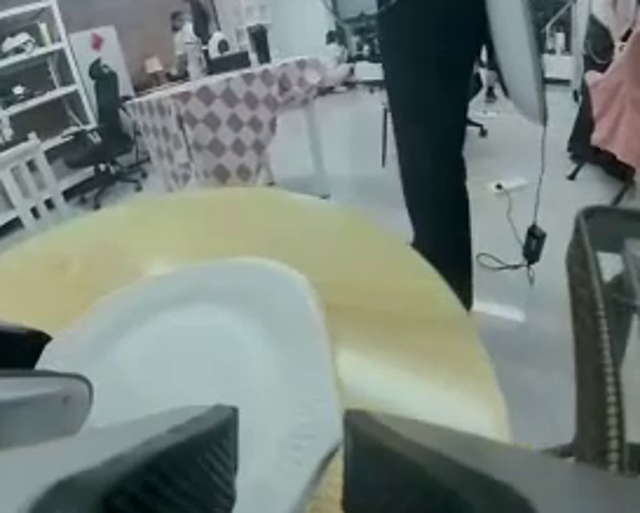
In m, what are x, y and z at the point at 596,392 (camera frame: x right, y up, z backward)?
(0.205, -0.102, -0.218)

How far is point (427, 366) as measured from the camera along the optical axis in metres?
0.18

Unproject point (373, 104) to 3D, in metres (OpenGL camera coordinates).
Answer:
(0.628, 1.717, -3.747)

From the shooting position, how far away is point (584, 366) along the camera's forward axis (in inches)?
10.12

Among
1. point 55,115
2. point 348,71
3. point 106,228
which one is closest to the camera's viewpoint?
point 106,228

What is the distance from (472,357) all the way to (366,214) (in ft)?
5.25

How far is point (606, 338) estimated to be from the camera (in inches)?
9.13

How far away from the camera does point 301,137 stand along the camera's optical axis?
306.7 centimetres

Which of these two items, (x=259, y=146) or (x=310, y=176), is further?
(x=310, y=176)

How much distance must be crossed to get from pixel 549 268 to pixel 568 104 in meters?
2.70

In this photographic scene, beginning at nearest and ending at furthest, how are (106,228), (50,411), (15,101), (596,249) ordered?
(50,411) < (596,249) < (106,228) < (15,101)

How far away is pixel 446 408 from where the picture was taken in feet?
0.53

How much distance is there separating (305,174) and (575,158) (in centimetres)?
171.5

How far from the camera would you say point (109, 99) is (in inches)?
94.18

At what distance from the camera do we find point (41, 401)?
0.322 feet

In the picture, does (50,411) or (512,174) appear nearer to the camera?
(50,411)

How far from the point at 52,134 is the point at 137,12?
1758 mm

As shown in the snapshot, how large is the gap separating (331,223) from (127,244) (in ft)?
0.74

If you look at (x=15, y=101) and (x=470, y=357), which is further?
(x=15, y=101)

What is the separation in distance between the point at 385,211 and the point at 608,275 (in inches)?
57.95

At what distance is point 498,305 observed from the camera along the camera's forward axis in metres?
1.13

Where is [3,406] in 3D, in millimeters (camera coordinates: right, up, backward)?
(-101, -51, -84)

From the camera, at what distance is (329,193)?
2.02 meters
